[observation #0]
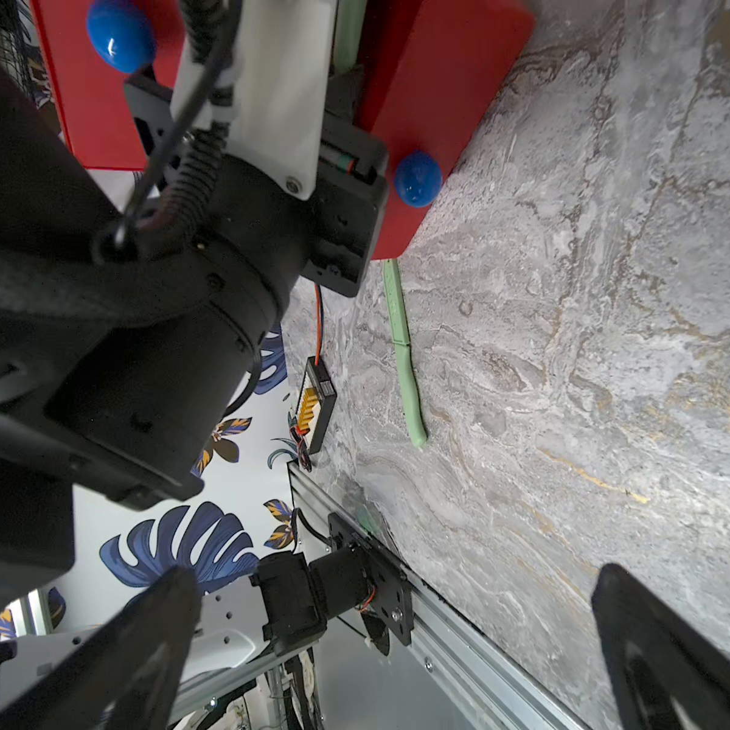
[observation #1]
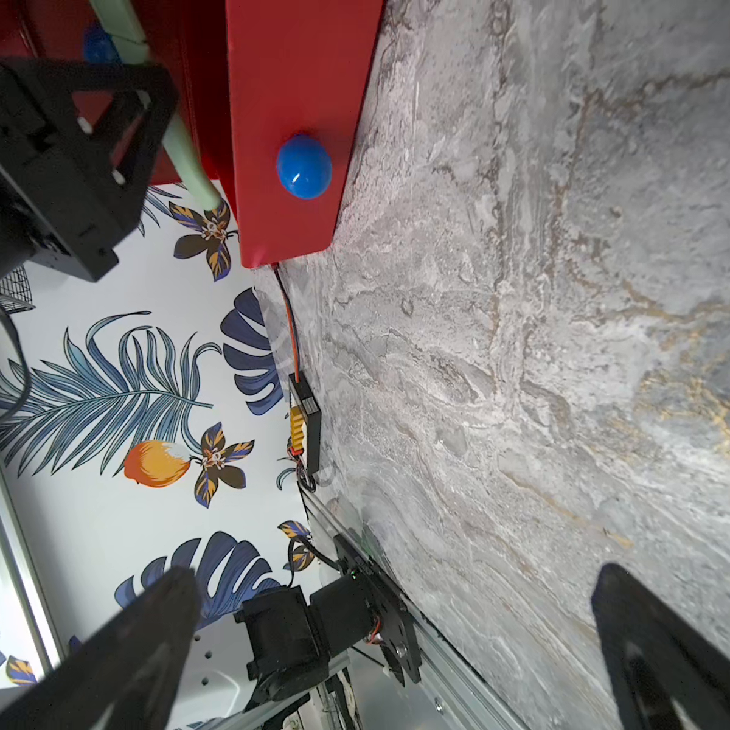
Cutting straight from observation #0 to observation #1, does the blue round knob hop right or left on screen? left
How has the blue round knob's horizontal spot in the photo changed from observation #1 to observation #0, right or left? right
